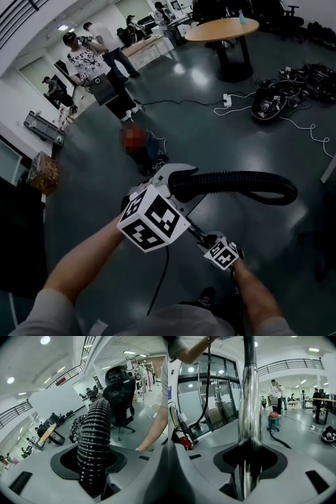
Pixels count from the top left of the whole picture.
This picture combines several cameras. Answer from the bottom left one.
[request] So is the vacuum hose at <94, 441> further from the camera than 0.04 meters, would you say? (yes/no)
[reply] Yes.
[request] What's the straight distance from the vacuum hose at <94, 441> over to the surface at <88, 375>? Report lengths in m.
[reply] 7.3 meters.
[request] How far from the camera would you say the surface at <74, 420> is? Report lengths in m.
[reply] 3.1 meters.
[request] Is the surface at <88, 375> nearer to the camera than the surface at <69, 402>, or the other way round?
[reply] The surface at <69, 402>.
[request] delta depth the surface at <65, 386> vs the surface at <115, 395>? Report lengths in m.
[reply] 2.8 meters.
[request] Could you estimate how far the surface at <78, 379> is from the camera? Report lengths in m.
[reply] 4.3 meters.
